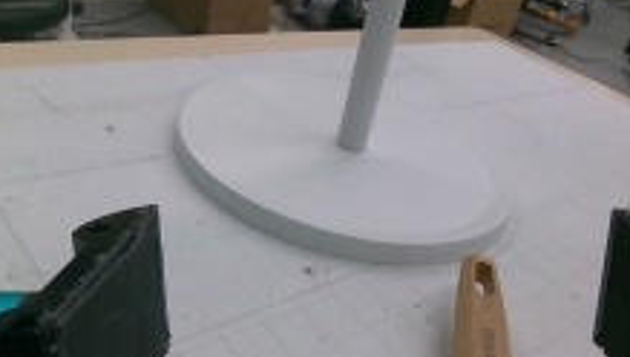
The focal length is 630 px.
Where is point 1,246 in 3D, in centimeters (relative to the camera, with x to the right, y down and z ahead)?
(-13.1, 2.8, 25.9)

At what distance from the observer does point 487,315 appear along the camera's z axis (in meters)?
0.249

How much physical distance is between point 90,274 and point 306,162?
0.285 m

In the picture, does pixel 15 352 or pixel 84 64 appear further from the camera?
pixel 84 64

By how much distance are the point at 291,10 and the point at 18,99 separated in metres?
2.373

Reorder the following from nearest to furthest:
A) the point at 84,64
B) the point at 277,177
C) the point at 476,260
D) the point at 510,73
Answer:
1. the point at 476,260
2. the point at 277,177
3. the point at 84,64
4. the point at 510,73

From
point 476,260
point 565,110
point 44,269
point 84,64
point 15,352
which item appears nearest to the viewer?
point 15,352

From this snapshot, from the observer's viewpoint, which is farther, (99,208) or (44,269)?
(99,208)

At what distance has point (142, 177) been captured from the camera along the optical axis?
1.075 ft

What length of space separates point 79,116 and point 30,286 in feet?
0.497

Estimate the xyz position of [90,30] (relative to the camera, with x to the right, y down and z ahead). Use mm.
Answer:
(-793, -521, 2247)

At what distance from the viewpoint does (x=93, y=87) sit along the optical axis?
16.02 inches

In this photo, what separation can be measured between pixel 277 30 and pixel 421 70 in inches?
80.18

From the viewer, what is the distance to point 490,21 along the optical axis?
2777 millimetres

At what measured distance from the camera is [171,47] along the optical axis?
1.624 feet

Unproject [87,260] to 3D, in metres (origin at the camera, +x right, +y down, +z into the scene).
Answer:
(-0.029, 0.010, 0.079)

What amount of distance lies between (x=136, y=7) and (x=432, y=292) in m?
2.522

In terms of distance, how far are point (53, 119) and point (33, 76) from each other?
59mm

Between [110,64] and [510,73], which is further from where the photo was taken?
[510,73]

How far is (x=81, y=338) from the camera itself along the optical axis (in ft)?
0.229

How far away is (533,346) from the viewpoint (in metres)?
0.275

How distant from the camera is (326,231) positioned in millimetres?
300

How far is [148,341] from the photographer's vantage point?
0.297ft
